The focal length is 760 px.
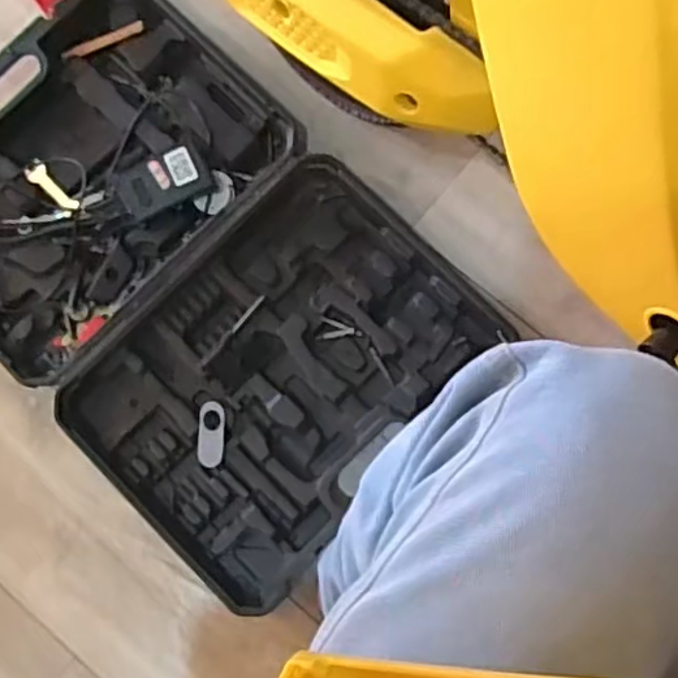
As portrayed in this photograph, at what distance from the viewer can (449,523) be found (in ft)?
1.04

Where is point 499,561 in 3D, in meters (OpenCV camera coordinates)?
(0.064, 0.089, 0.297)

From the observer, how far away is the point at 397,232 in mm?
844

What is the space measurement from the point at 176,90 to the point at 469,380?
0.65 m

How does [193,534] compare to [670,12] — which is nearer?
[670,12]

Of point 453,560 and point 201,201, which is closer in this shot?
point 453,560

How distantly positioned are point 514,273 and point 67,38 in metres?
0.57

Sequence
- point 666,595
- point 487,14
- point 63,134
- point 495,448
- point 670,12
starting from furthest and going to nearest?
point 63,134
point 487,14
point 670,12
point 495,448
point 666,595

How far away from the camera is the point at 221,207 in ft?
2.78

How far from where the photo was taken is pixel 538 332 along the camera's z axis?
0.84 metres

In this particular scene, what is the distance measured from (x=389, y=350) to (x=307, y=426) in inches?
4.74

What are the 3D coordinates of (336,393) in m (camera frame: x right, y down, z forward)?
(-0.003, 0.061, 0.816)

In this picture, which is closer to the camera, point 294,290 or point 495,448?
point 495,448

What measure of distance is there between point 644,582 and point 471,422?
4.12 inches

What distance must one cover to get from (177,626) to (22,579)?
0.575ft

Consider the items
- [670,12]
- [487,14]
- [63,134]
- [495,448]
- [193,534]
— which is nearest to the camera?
[495,448]

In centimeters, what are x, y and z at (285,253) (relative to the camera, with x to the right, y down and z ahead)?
(-6.0, -9.3, 85.7)

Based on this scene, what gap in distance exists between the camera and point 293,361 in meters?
0.82

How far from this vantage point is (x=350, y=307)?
2.718 feet

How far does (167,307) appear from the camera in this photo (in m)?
0.83

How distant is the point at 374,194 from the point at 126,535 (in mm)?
459

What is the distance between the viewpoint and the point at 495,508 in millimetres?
304

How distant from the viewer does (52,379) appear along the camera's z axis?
806mm
